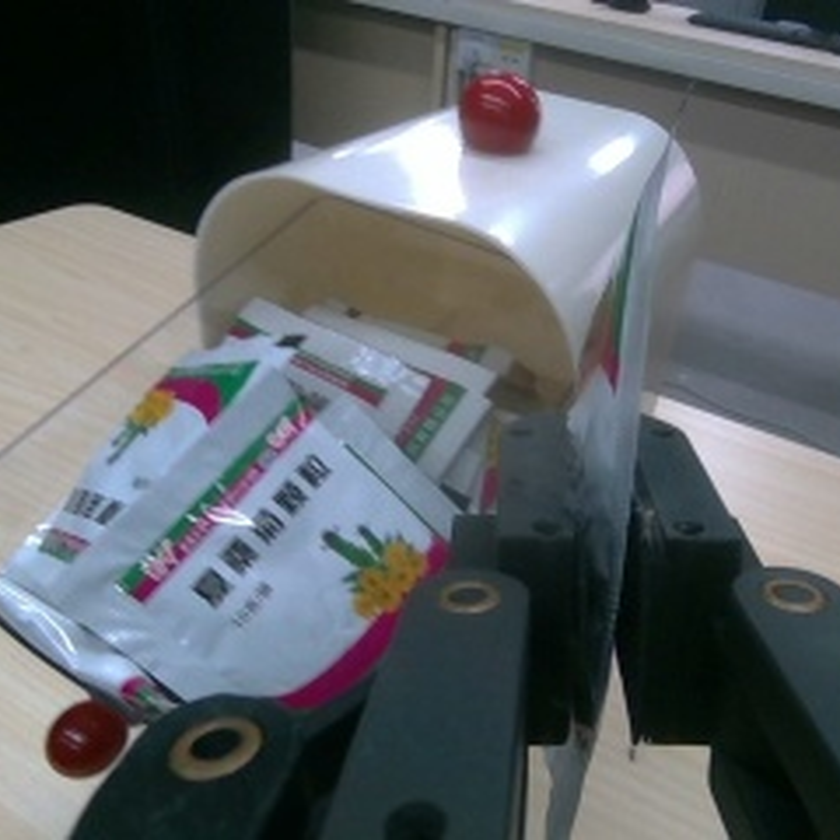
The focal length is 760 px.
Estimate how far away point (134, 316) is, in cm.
53.5
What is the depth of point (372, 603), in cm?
18.4
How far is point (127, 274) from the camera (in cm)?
58.4
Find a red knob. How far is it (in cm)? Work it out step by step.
Location: (502, 110)
Edge pixels: (460, 102), (538, 121)
Span in pixels = sqrt((538 - 460)^2 + (121 - 102)^2) = 80 px
Physical span ≈ 2.6 cm
Depth = focal length * physical span / span in pixels = 760 * 2.6 / 80 = 24.7 cm
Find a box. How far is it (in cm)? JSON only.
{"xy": [474, 225], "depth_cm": 18.7}
